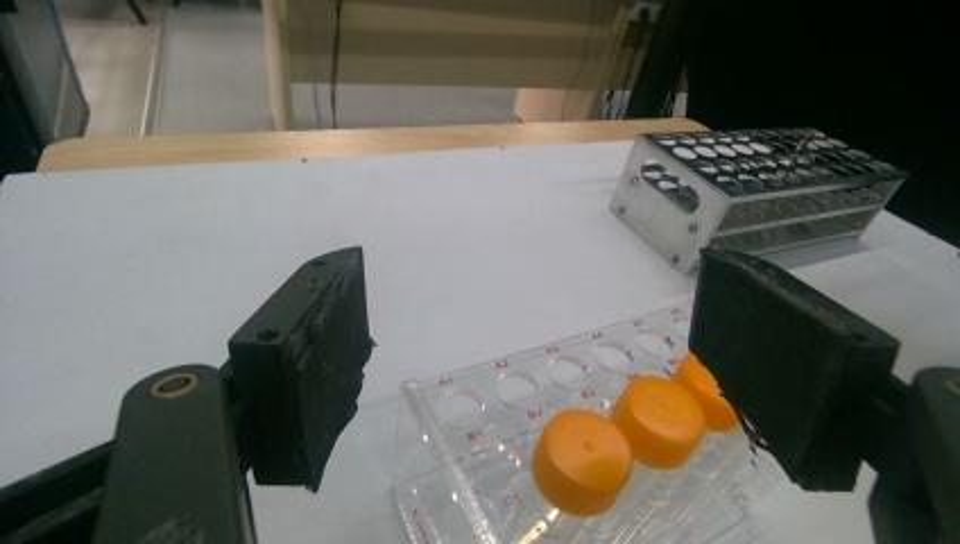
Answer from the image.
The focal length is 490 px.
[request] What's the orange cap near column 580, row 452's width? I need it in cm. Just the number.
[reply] 2.0
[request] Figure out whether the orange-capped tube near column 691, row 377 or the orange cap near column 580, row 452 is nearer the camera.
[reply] orange cap
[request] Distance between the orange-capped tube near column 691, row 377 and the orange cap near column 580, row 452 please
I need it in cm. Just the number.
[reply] 4.3
